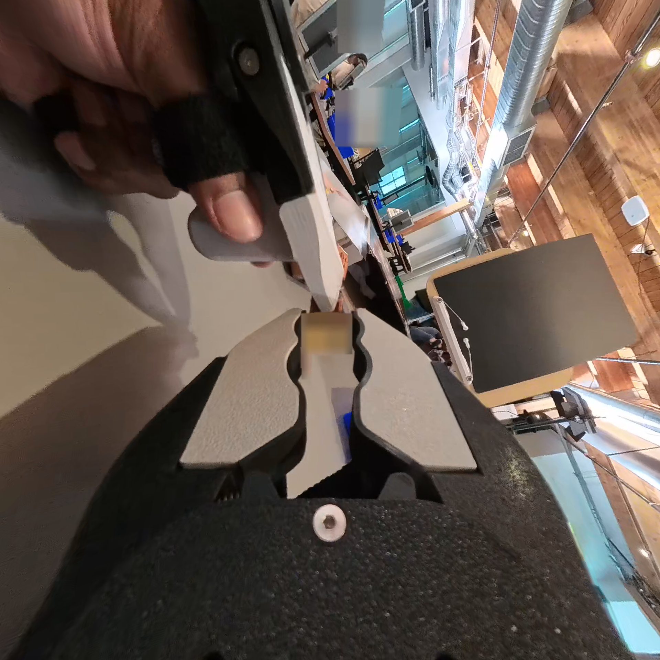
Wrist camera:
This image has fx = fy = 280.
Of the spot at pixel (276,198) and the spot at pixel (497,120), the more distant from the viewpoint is the spot at pixel (497,120).
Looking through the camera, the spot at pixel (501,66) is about 4160 millimeters away.
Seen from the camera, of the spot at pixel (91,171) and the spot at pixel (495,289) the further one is the spot at pixel (495,289).
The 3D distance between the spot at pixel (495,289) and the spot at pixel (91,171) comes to 727 millimeters.
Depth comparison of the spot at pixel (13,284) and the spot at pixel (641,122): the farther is the spot at pixel (641,122).
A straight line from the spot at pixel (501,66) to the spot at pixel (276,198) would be 6209 millimeters long.
